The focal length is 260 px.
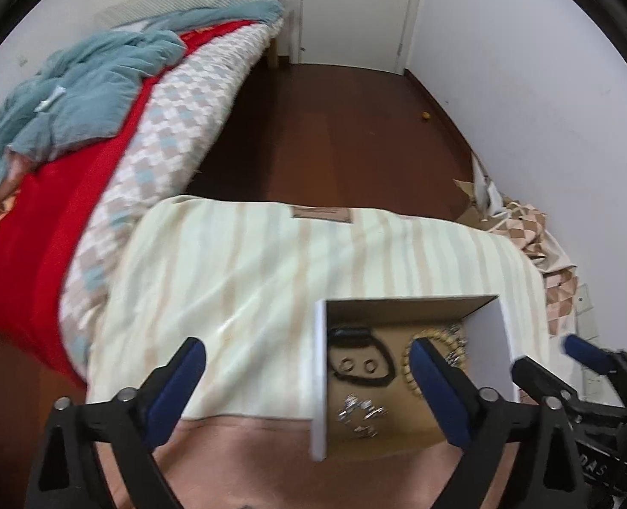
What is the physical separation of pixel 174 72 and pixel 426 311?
761mm

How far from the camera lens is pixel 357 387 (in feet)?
0.728

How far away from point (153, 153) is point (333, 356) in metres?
0.409

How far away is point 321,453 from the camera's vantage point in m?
0.137

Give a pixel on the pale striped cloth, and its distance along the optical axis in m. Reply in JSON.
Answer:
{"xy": [236, 281], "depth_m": 0.262}

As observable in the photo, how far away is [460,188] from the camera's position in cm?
77.4

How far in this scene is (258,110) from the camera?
1.247 m

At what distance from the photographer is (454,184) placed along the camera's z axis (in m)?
1.064

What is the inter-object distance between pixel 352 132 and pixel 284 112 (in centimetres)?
39.1

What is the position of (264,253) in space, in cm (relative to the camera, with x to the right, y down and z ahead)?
(-5.3, -0.1, 28.2)

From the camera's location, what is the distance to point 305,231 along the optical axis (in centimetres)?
30.1

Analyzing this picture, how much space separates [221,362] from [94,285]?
193 mm

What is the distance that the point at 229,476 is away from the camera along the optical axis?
6.57 inches

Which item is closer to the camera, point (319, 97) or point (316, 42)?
point (319, 97)

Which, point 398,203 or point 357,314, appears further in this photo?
point 398,203

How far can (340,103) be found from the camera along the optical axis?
1350 millimetres

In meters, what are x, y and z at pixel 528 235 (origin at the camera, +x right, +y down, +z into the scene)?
(0.575, -0.057, 0.523)

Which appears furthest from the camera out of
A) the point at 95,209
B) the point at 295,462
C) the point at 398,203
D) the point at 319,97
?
the point at 319,97
